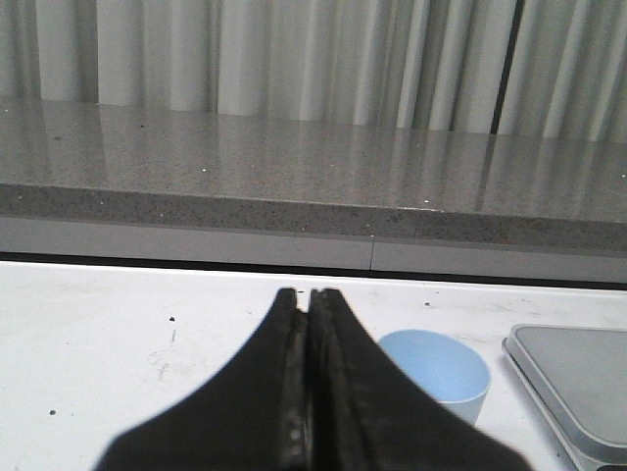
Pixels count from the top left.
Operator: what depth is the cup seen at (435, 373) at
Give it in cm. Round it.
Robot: About 35 centimetres
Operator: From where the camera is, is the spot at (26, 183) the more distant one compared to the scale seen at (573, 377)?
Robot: Yes
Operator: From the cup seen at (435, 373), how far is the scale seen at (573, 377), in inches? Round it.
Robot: About 5 inches
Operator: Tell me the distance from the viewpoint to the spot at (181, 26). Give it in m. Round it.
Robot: About 1.07 metres
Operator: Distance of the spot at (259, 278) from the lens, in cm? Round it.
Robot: About 58 centimetres
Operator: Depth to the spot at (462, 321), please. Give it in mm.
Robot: About 524 millimetres
